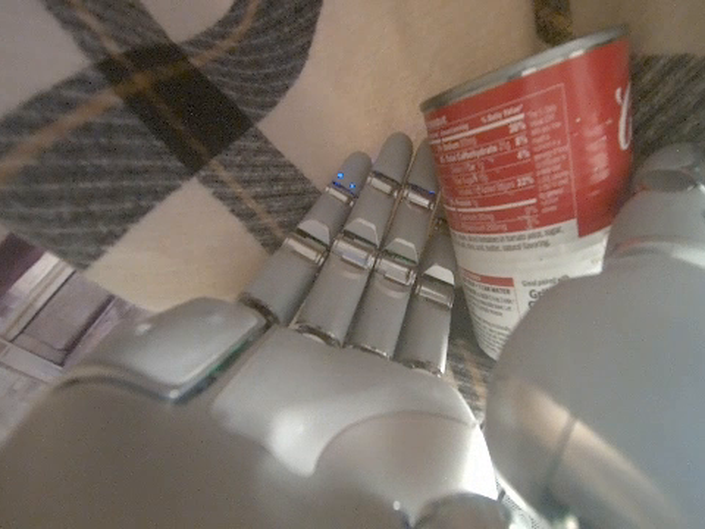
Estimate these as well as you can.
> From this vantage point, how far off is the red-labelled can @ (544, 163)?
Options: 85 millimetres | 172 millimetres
85 millimetres
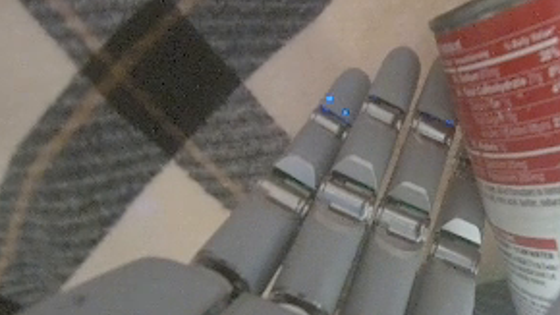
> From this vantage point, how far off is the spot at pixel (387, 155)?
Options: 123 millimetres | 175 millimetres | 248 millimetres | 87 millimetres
123 millimetres
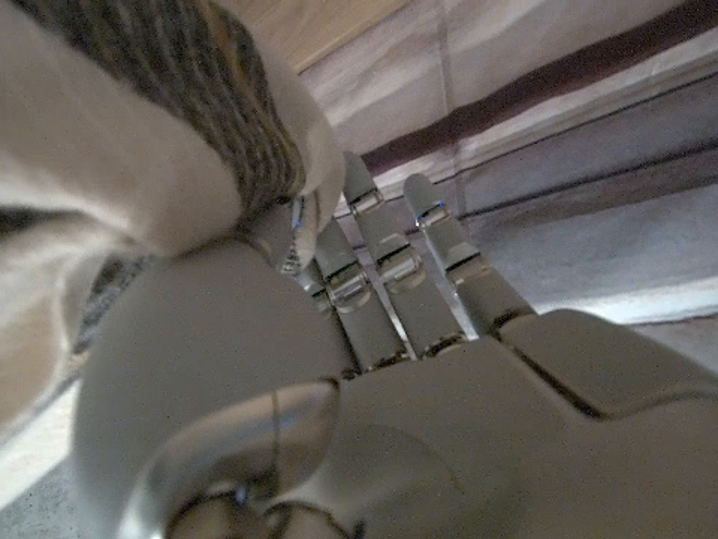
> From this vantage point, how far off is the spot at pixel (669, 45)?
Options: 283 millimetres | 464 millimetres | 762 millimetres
283 millimetres
